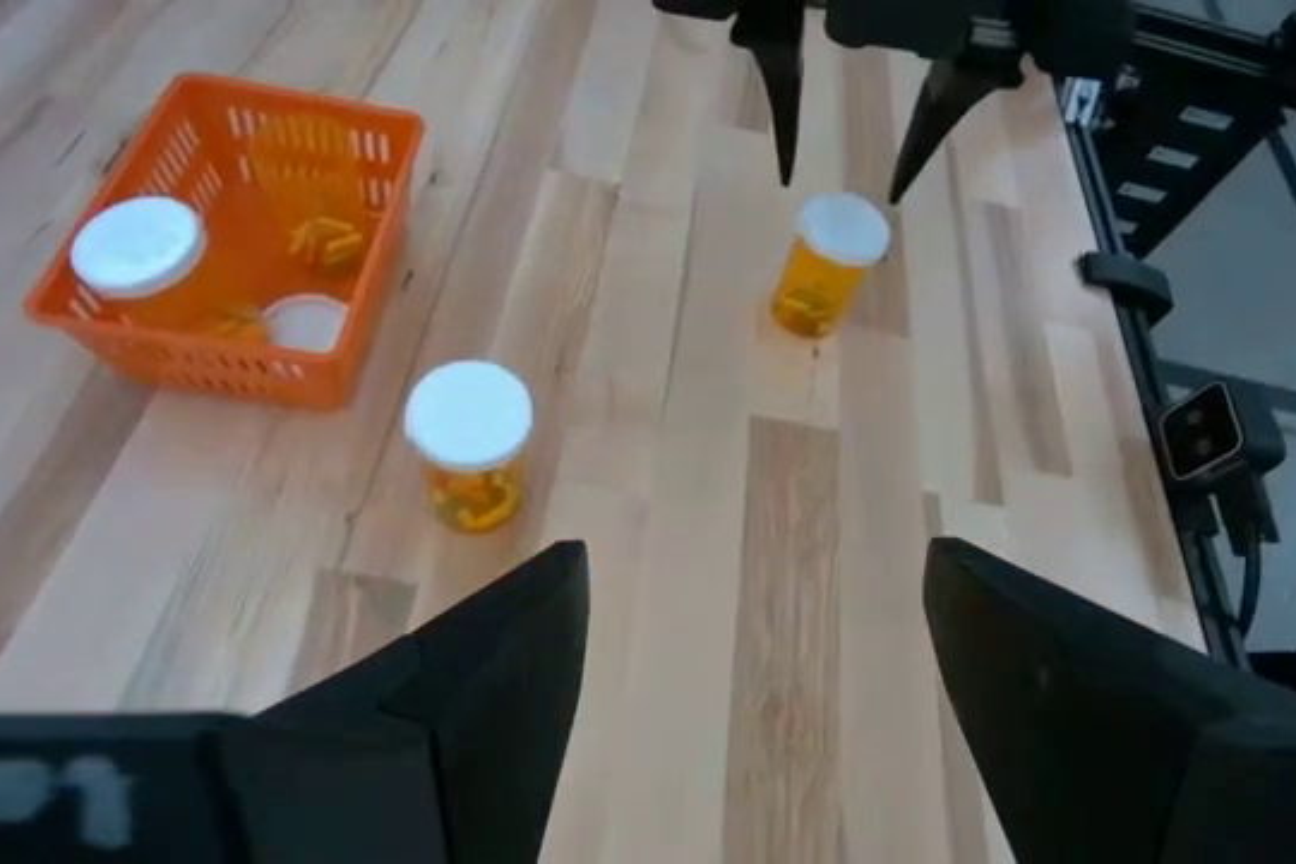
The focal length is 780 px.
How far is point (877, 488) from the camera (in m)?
0.382
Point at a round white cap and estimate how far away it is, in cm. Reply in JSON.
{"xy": [846, 231], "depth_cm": 37.7}
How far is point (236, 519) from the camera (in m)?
0.310
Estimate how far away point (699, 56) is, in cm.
54.3
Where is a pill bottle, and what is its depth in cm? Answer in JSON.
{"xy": [466, 404], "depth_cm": 28.4}
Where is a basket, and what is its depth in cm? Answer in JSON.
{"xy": [190, 152], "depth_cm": 36.0}
